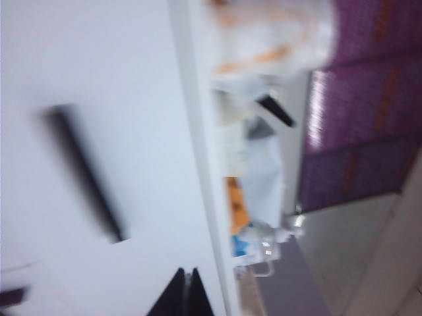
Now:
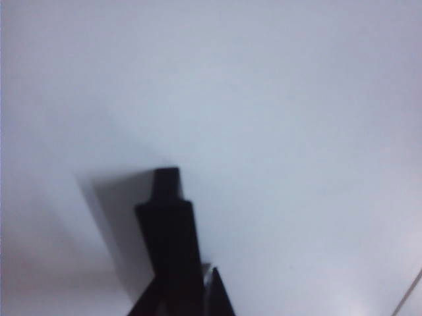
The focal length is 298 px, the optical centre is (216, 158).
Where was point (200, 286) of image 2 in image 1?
on the gripper
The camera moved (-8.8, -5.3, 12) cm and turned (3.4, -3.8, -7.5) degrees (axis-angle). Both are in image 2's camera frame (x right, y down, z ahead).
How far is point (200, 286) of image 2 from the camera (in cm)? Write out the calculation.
Match in image 1: it moves with the camera, so can't triangulate
Estimated depth ≈ 9.5 cm
